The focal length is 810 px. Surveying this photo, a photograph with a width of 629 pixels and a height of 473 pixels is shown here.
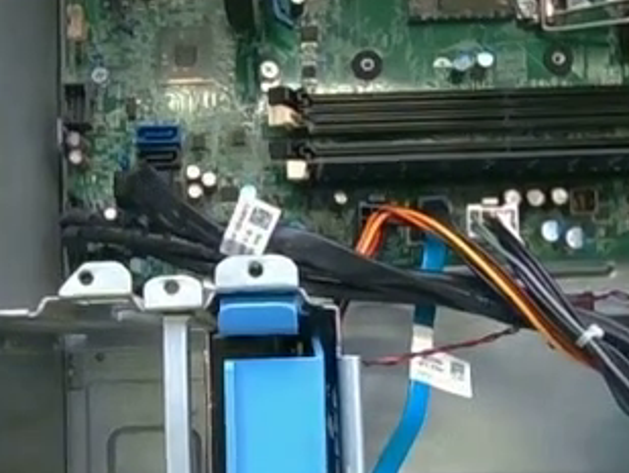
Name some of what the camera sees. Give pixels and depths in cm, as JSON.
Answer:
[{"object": "disk", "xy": [275, 421], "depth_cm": 16.7}]

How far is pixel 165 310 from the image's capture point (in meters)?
0.171

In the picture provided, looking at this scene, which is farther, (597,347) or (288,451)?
(597,347)

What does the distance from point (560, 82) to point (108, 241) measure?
186 mm

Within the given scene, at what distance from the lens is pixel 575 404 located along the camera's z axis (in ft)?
1.082

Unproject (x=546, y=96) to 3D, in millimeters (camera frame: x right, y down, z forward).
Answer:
(89, -53, 321)

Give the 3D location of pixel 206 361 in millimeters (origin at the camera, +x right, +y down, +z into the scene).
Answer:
(-23, 27, 173)

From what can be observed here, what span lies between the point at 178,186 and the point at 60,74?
0.208ft

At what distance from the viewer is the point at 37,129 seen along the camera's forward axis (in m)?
0.269

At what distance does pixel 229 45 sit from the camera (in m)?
0.324

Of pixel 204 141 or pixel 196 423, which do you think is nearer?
pixel 196 423

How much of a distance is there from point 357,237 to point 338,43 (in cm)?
7.9

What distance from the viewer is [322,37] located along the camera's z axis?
326 millimetres

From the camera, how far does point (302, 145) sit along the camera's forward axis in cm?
30.6

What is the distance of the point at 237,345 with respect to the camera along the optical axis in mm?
171

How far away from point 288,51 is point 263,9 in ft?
0.061

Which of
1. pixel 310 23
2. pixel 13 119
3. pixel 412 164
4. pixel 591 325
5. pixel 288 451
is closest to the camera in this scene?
pixel 288 451

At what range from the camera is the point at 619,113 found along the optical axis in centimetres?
32.0
